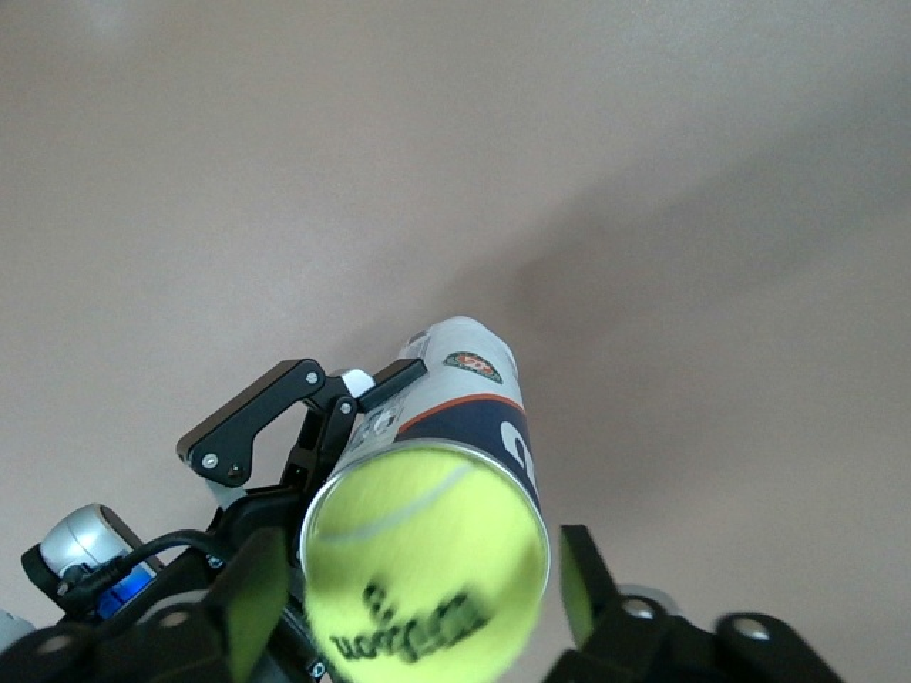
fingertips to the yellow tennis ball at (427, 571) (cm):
2
